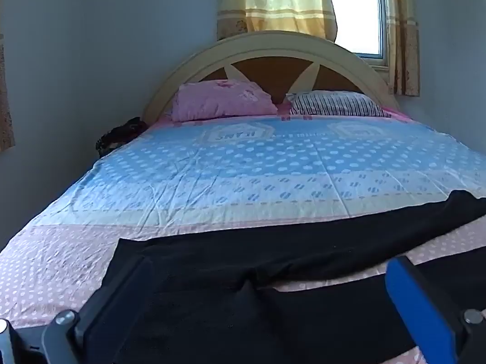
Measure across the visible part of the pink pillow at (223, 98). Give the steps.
Real span ≈ 57.4 cm
Endpoints: (172, 103), (269, 95)
Span in the image = sqrt((269 - 172)^2 + (103 - 95)^2) = 97 px
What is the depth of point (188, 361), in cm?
25.7
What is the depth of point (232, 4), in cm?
166.9
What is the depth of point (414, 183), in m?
0.69
